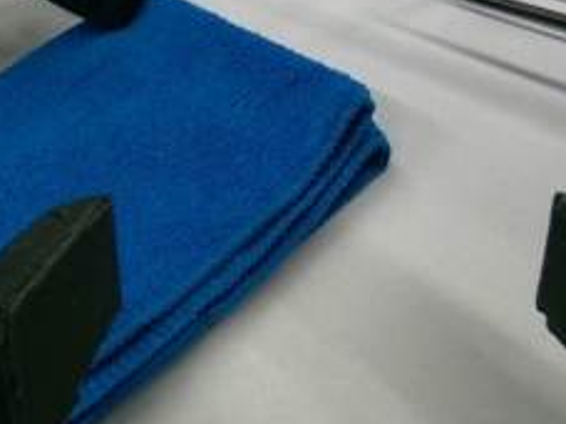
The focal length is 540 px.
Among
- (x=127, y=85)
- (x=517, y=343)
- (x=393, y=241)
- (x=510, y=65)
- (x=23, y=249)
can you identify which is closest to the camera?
(x=23, y=249)

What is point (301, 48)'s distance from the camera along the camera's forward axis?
206 millimetres

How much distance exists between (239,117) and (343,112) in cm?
3.7

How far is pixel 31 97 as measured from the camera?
0.210 metres

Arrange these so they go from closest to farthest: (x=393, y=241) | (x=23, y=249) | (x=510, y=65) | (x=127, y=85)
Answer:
(x=23, y=249) < (x=393, y=241) < (x=510, y=65) < (x=127, y=85)

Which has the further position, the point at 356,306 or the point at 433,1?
the point at 433,1

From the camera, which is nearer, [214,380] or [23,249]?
[23,249]

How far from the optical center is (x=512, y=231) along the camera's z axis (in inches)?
5.82

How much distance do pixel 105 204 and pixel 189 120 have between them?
9.6 cm

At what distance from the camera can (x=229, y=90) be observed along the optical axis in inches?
7.27

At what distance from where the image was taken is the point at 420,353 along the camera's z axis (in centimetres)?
13.6

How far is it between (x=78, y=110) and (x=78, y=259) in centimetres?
13.5

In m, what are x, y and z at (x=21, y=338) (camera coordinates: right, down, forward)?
(-0.032, 0.016, 0.067)

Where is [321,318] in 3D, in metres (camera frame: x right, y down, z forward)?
(0.010, 0.029, 0.147)

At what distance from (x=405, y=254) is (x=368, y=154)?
33 millimetres

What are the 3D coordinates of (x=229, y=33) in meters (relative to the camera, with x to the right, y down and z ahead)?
(-0.020, -0.066, 0.195)

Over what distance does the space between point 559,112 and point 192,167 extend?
11.6 cm

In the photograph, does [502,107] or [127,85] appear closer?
[502,107]

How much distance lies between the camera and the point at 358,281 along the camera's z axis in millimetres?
150

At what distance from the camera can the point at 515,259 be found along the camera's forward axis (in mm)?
144

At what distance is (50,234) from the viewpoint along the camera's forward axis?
0.269 ft

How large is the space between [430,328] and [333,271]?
3.0 cm

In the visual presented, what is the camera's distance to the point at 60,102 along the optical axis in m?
0.205
